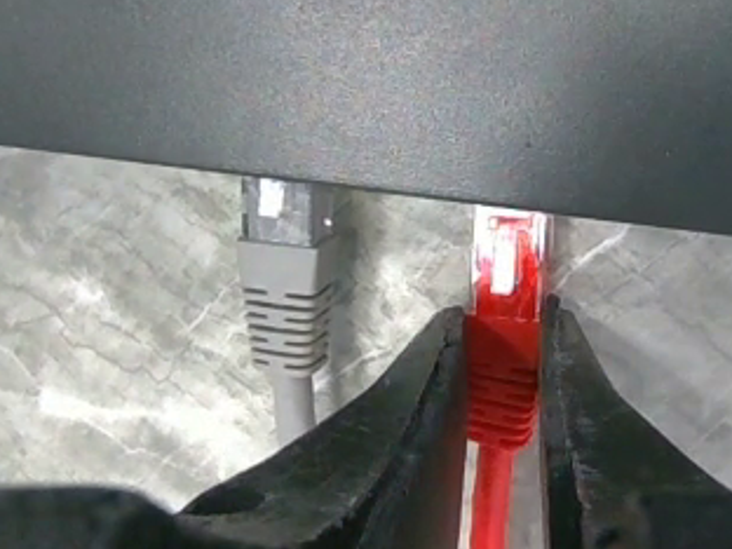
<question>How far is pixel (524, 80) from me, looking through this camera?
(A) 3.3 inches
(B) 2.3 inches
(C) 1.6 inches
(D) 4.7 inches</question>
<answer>D</answer>
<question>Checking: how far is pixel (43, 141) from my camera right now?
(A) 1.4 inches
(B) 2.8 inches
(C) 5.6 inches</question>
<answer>C</answer>
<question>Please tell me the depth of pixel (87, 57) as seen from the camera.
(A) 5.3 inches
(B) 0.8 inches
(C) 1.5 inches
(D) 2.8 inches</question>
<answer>A</answer>
